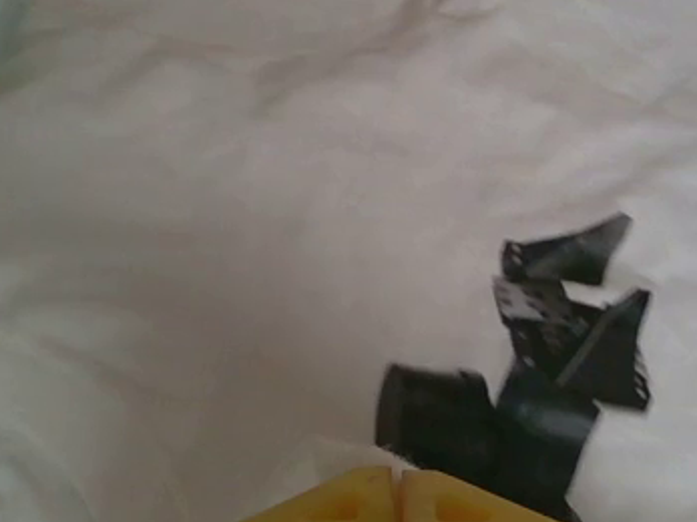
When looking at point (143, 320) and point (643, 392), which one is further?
point (643, 392)

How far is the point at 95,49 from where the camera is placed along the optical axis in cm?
29.5

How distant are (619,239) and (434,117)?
88 millimetres

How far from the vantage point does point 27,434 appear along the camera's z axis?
0.811 feet

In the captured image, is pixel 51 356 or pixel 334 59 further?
pixel 334 59

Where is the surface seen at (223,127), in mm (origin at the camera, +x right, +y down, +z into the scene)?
(-46, -50, 295)

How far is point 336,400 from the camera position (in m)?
0.270

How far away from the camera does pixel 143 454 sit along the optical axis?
0.252 m

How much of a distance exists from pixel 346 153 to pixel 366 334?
0.070m

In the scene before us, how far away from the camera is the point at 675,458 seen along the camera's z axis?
0.939ft

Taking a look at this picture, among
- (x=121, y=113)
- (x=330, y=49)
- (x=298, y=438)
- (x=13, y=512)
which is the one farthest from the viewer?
(x=330, y=49)

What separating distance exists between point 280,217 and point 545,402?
0.115 meters

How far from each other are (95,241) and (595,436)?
187 mm

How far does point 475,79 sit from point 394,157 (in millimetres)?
53

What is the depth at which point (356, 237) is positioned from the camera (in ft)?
0.953

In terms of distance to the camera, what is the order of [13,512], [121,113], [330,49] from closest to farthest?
[13,512] → [121,113] → [330,49]

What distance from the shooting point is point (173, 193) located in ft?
0.925

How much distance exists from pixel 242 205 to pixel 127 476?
0.322 ft

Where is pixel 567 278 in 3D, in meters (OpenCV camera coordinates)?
(0.084, 0.006, 0.301)

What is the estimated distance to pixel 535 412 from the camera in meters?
0.279

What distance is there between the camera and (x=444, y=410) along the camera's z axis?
274 millimetres

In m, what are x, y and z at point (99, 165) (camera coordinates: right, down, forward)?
(-0.087, -0.034, 0.280)

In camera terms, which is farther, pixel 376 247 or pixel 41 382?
pixel 376 247
